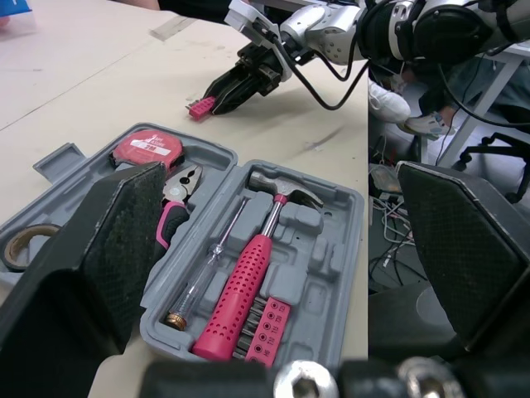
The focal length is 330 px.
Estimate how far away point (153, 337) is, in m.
0.19
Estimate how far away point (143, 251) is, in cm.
8.0
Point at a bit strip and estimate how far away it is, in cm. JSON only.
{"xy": [262, 329], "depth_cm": 20.7}
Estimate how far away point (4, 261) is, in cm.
21.8
